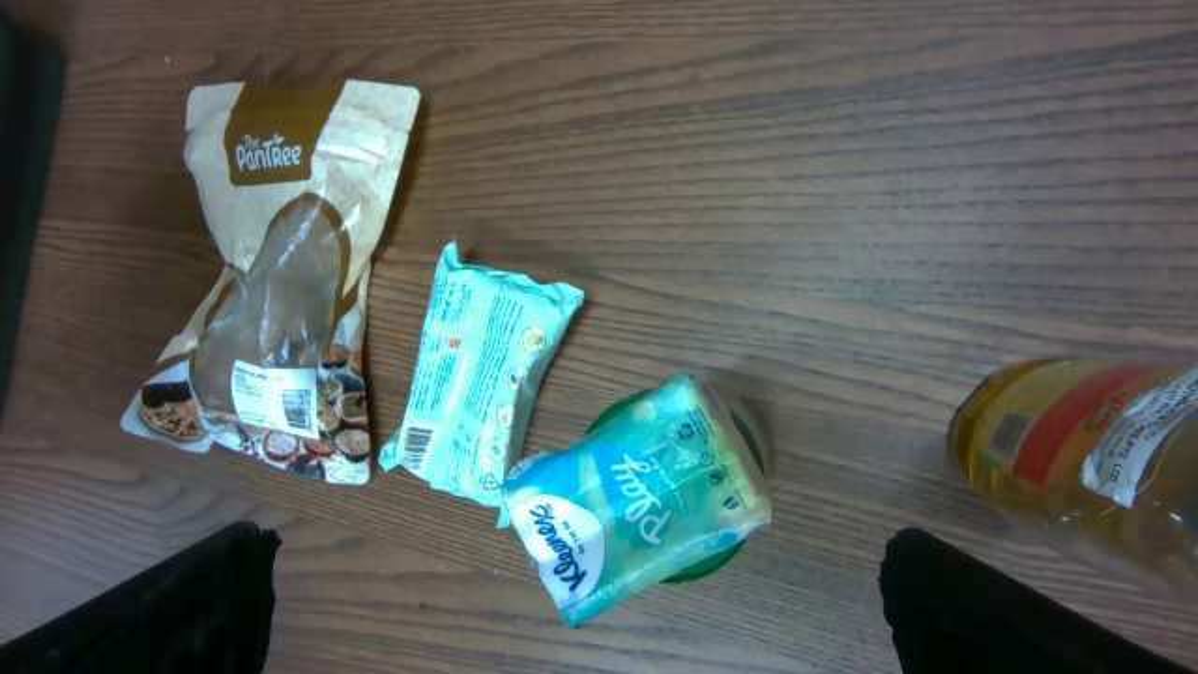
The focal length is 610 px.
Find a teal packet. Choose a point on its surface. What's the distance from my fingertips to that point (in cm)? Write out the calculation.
Where the fingertips would meet: at (591, 556), depth ≈ 9.5 cm
Teal packet: at (478, 366), depth ≈ 29.8 cm
Ahead = object depth - fingertip depth = 29.8 - 9.5 = 20.3 cm
Right of the fingertips ≈ -5.6 cm
Down from the fingertips ≈ -1.9 cm
Distance = √(ahead² + right² + down²) = √(20.3² + (-5.6)² + (-1.9)²) = 21.1 cm
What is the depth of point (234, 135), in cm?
34.1
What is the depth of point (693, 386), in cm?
18.1
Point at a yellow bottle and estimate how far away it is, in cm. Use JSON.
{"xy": [1095, 450], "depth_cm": 14.0}
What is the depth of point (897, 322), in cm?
26.3
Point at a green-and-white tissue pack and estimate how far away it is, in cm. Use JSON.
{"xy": [646, 495], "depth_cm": 18.2}
